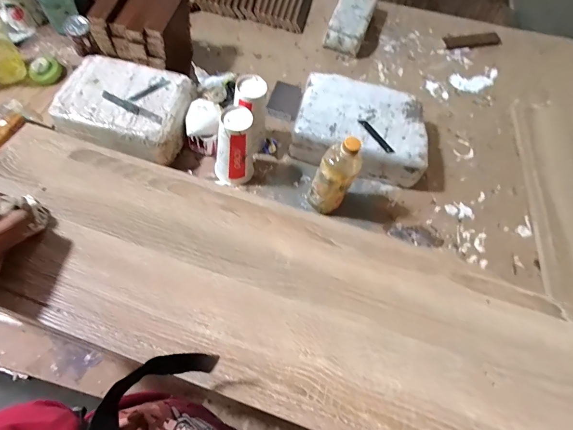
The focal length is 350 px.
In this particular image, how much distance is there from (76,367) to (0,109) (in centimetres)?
63.5

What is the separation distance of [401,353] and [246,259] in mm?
202

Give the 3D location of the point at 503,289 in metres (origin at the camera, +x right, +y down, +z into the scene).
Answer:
(0.272, 0.095, 0.480)

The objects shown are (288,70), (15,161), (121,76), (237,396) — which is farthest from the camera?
(288,70)

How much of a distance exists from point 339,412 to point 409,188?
1.931 ft

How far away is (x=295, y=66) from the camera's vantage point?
1006 millimetres

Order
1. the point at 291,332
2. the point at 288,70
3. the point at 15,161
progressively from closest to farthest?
the point at 291,332 < the point at 15,161 < the point at 288,70

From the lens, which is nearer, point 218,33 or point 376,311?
point 376,311

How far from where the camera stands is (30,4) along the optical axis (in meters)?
0.895

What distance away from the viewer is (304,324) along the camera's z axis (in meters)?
0.403

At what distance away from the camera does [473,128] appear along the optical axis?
981 millimetres

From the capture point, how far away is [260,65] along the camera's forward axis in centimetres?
98.9

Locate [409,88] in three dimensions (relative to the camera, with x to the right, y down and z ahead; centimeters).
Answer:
(33.3, -34.7, 101.2)

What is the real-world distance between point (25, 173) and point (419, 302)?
21.61 inches

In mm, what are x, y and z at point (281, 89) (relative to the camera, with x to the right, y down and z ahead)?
(-16, -329, 926)

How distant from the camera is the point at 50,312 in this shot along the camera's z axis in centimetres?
36.2

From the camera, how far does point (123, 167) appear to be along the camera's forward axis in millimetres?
480

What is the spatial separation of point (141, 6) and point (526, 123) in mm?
990

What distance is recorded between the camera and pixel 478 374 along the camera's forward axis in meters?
0.411

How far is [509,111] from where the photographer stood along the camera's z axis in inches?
39.66

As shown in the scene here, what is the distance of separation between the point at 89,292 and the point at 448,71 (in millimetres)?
1089

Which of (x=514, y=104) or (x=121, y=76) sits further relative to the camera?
(x=514, y=104)

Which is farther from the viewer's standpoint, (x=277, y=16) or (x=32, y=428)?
(x=277, y=16)
